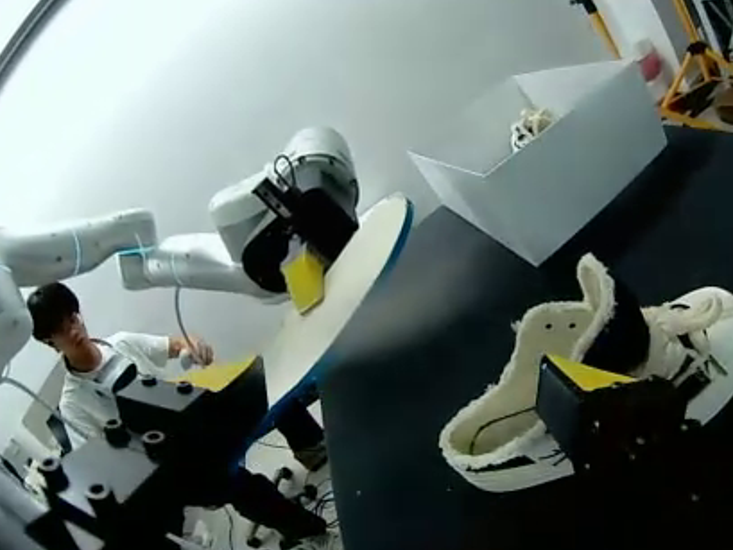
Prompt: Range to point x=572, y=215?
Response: The camera is 414 mm from point x=572, y=215.

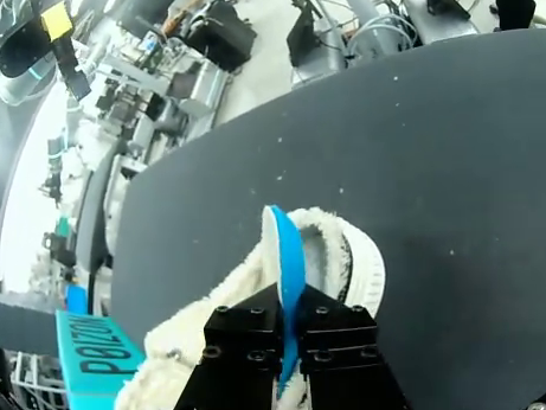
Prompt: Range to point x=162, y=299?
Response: The camera is 324 mm from point x=162, y=299.

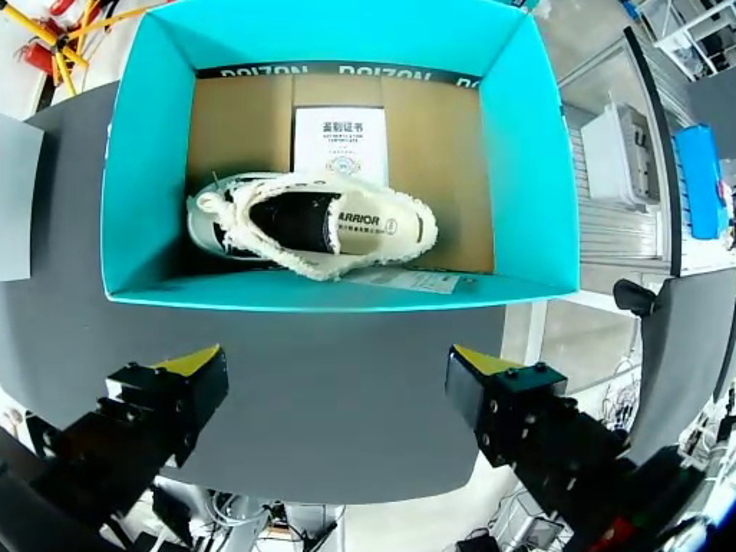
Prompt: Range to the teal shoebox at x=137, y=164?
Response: The camera is 205 mm from the teal shoebox at x=137, y=164.

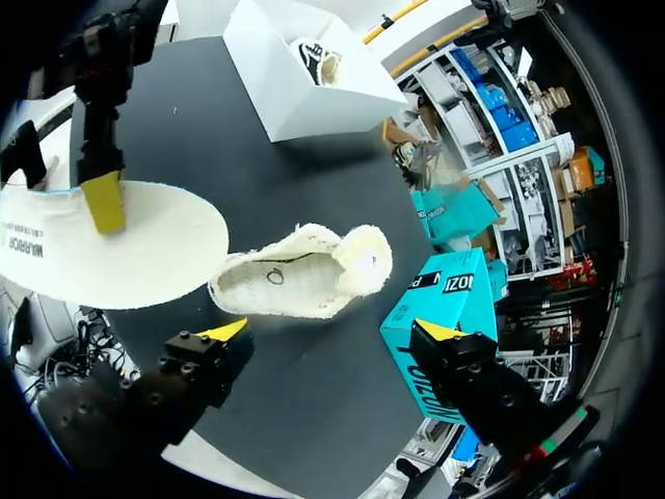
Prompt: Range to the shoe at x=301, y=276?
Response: The camera is 320 mm from the shoe at x=301, y=276.

